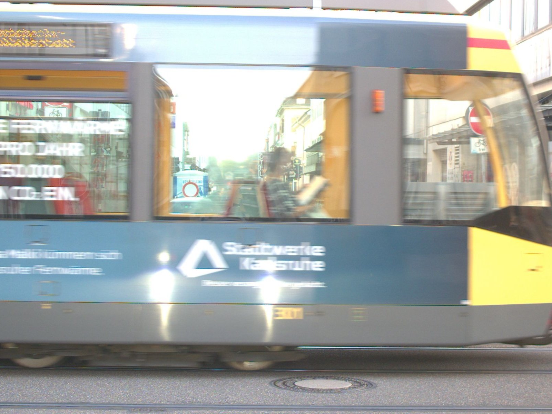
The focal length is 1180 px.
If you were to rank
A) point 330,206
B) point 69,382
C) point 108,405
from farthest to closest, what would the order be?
point 330,206
point 69,382
point 108,405

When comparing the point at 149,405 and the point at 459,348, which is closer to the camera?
the point at 149,405

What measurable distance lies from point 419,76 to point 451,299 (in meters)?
1.82

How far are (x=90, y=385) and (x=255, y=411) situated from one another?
162 centimetres

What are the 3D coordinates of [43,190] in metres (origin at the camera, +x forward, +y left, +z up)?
(9.40, 1.85, 0.13)

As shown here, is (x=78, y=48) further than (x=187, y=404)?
Yes

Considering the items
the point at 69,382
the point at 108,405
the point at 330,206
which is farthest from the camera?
the point at 330,206

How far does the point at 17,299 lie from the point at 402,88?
3.52 meters

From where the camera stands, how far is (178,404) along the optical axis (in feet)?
28.0

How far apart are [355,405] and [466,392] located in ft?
3.48

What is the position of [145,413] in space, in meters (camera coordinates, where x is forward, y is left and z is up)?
(8.21, 0.90, -1.42)

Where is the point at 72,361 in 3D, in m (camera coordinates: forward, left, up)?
(9.89, 1.71, -1.28)

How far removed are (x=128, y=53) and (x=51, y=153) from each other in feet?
3.30

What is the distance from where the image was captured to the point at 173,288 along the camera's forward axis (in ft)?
30.9

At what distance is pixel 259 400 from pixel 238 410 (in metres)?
0.33

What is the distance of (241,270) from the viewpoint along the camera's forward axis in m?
9.46

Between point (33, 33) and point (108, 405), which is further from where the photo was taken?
point (33, 33)

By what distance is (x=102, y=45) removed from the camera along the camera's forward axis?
31.1 ft

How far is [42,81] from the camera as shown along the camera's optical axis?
11660 mm

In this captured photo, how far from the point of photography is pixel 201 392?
892cm

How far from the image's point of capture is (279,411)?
836cm

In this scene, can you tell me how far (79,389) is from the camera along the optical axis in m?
8.97

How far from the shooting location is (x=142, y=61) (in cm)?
942
